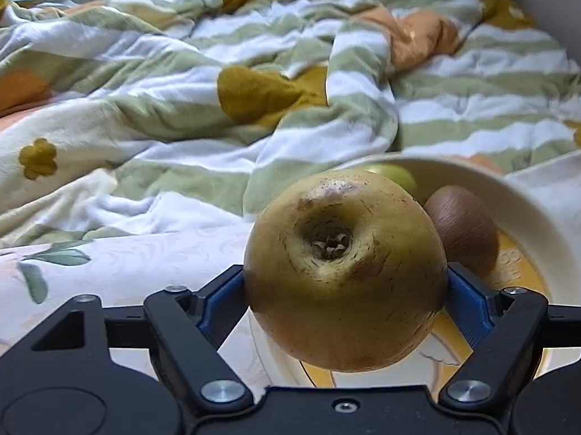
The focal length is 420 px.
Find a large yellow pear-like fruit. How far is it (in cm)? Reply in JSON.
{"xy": [344, 261], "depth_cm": 11.3}
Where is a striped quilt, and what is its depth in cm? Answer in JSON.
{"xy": [164, 100], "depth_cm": 57.8}
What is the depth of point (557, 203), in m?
0.306
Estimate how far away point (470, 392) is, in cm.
6.0
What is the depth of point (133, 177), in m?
0.523
